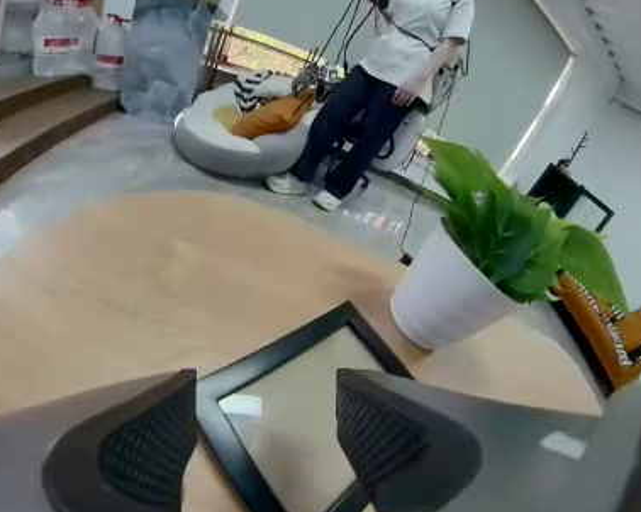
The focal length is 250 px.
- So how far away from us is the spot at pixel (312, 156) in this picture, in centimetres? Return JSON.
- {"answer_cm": 124.3}
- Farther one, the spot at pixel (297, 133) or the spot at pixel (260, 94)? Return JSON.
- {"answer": "spot at pixel (260, 94)"}
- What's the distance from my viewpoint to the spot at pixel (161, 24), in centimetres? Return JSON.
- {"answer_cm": 95.6}
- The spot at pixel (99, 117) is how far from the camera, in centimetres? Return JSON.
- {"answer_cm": 102.0}
